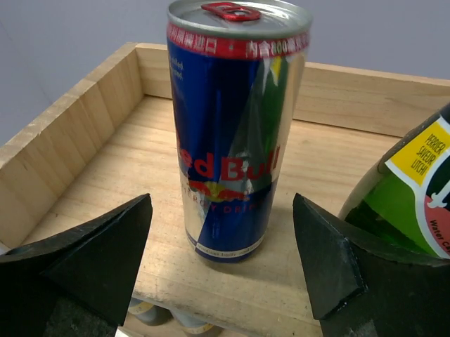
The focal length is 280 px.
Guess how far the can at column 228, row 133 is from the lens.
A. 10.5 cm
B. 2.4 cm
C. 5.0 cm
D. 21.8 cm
A. 10.5 cm
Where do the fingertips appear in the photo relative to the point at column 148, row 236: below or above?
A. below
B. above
B. above
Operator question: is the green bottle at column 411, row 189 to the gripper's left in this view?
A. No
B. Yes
A. No
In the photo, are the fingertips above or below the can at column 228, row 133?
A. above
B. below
B. below
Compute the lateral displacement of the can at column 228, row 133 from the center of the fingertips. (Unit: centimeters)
0.5 cm to the right
